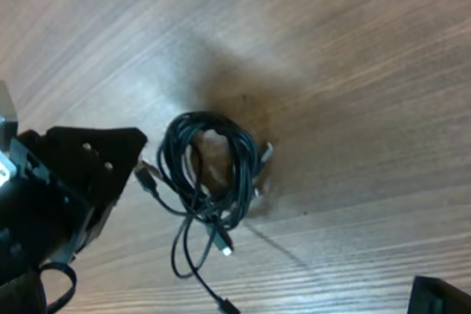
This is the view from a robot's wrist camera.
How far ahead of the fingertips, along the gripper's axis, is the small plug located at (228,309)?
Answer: 8.1 in.
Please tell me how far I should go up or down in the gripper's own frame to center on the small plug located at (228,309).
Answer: Down by 8.7 in.
